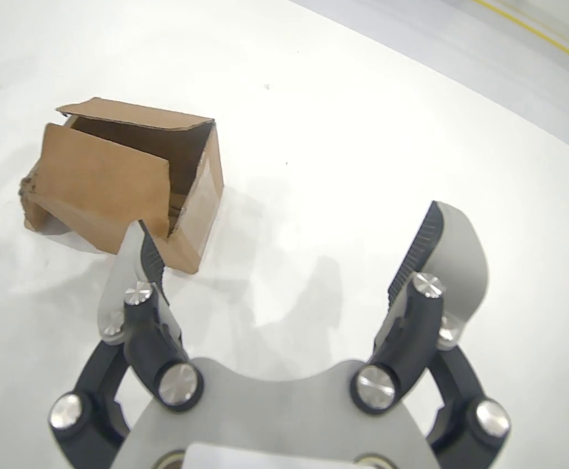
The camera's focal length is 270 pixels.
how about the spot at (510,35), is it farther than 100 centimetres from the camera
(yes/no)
Yes
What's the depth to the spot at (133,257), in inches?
3.6 inches
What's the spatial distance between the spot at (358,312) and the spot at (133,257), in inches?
6.9 inches
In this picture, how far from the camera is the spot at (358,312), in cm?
21.5 centimetres
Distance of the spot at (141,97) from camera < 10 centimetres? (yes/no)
No
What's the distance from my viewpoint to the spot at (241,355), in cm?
19.0 centimetres
